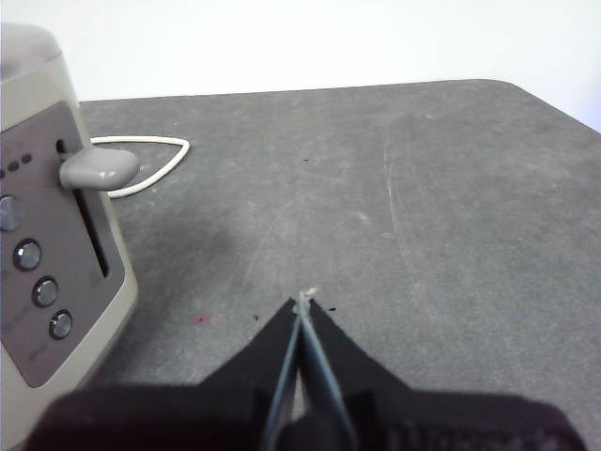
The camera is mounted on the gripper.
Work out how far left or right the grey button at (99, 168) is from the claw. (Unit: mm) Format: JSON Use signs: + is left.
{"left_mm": 95}
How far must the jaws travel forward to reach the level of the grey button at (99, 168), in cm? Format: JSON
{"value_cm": 7.6}
